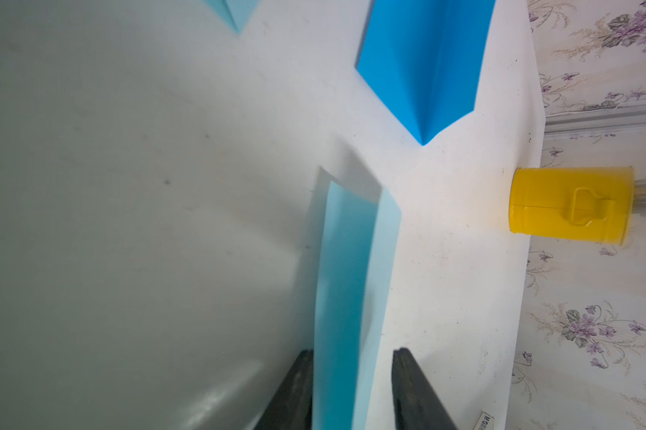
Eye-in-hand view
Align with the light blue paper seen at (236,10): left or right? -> Left
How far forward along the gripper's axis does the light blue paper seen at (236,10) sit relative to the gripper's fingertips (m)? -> 0.023 m
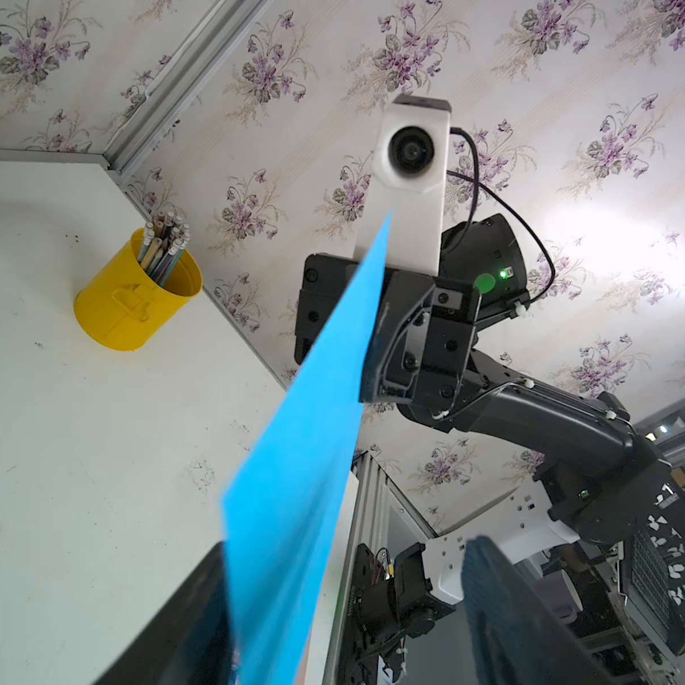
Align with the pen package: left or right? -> Left
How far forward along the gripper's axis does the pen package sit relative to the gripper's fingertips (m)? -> 0.342 m
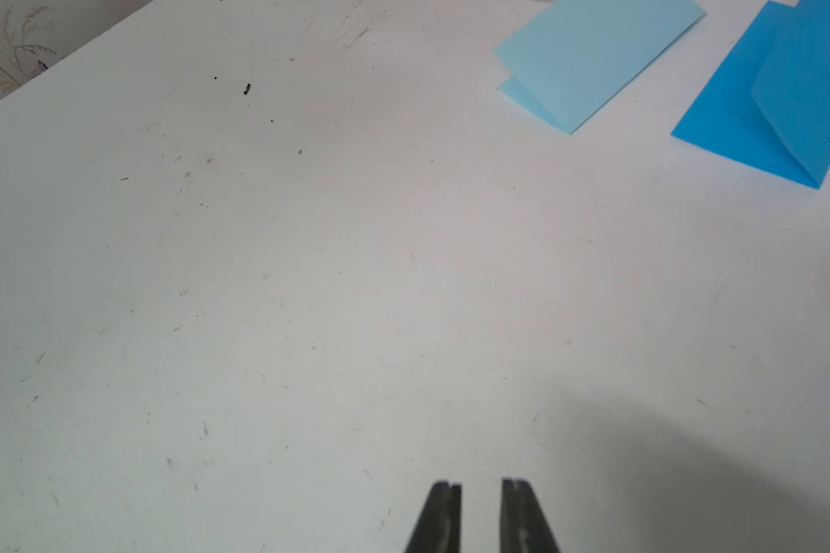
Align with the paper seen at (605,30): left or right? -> Right
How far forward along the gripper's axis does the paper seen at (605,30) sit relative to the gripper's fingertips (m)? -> 0.214 m
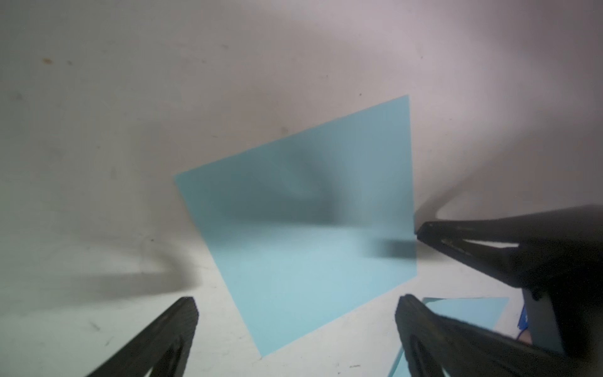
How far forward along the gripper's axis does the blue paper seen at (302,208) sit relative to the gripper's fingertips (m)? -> 0.032 m
